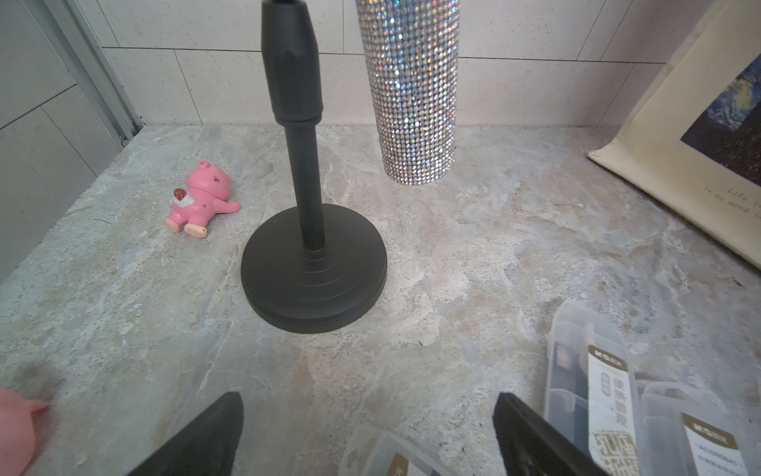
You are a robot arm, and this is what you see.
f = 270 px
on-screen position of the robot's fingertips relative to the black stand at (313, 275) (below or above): Below
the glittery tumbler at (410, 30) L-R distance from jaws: Right 0.6 inches
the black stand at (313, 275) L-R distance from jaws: Left 1.6 inches
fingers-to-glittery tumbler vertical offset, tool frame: Up 4.4 inches
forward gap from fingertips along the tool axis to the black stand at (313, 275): 4.0 inches
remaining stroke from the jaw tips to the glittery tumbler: 2.3 inches
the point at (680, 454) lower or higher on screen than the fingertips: Lower
